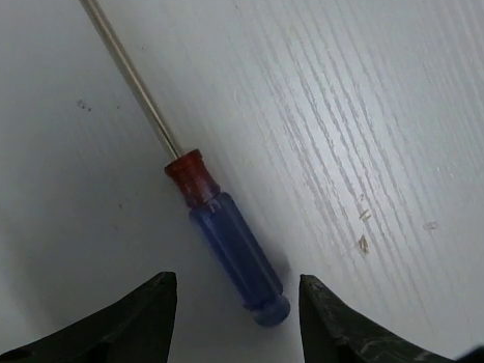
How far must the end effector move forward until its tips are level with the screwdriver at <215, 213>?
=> about 20 millimetres
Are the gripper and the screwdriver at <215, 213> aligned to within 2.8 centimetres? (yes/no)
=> yes
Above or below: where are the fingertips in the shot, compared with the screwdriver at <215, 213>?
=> below
